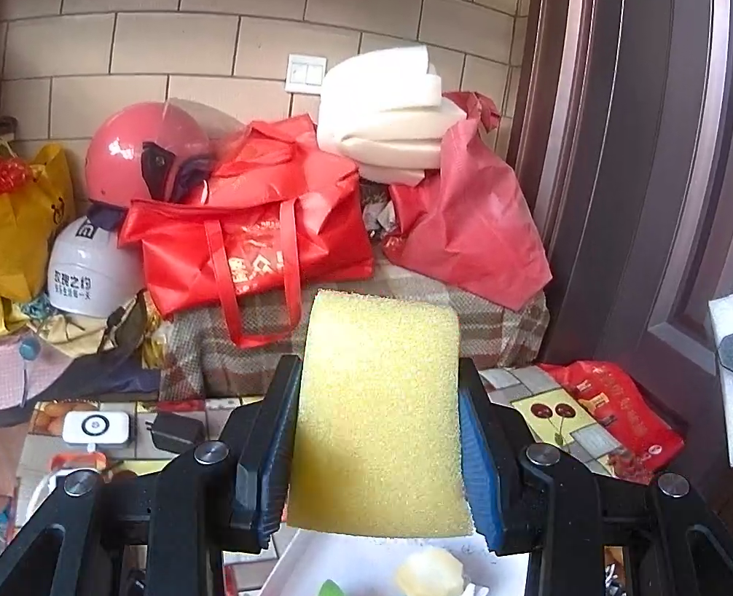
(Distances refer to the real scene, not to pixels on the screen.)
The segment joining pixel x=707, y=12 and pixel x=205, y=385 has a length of 125.3 centimetres.
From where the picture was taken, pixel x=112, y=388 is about 67.4 centimetres away.
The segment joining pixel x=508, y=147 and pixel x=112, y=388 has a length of 98.4 centimetres.
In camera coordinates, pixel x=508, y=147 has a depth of 99.1 centimetres.
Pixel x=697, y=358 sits 72.6 centimetres from the camera.
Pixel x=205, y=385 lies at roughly 76.0 centimetres from the camera.
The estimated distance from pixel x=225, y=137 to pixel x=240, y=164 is 13.2 centimetres.
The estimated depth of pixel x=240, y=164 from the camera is 70.1 centimetres.
